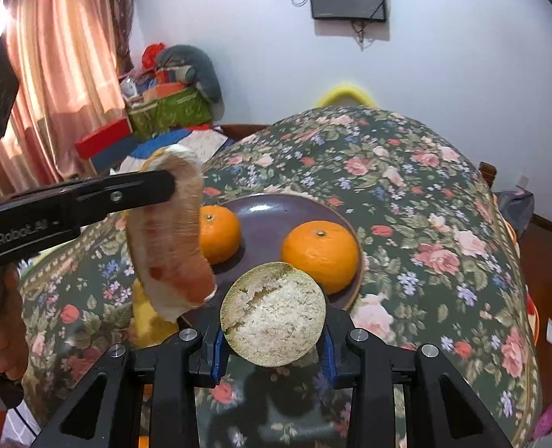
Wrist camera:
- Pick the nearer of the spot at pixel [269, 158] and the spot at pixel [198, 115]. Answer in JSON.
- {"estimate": "spot at pixel [269, 158]"}
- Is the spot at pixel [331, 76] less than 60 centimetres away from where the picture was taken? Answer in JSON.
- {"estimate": false}
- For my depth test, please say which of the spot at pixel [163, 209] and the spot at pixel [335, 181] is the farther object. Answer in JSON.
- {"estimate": "spot at pixel [335, 181]"}
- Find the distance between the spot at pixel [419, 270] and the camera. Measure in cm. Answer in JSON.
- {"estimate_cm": 21.4}
